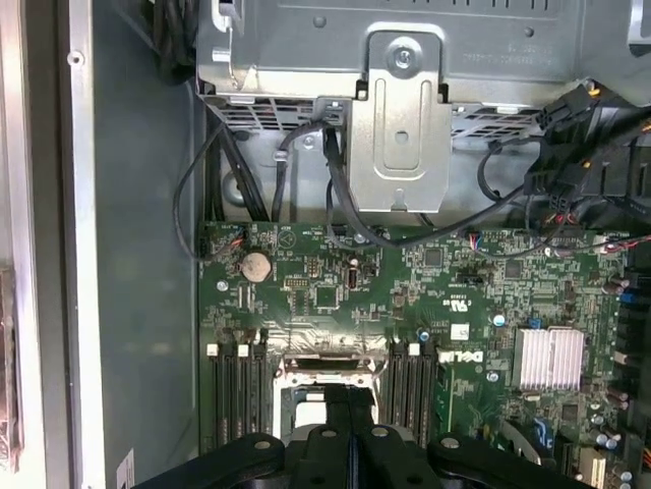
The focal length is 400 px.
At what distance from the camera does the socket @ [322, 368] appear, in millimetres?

284

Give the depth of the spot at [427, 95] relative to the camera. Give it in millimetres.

193

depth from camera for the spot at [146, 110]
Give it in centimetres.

18.9

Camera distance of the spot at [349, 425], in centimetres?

11.8

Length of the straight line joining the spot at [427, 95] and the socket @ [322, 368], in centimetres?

18.9

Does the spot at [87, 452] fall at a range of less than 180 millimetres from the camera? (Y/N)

Y

